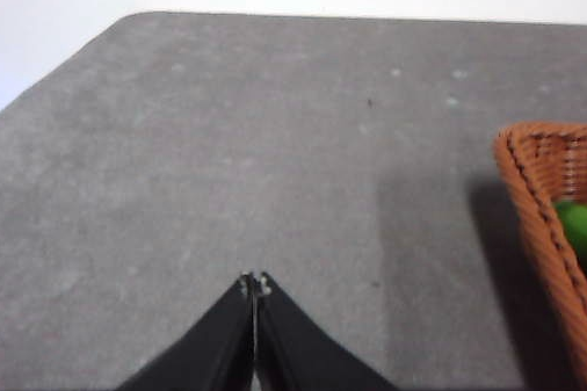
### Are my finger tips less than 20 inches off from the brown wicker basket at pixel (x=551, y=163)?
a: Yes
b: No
a

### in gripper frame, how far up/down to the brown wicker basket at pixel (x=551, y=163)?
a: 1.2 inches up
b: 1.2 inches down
b

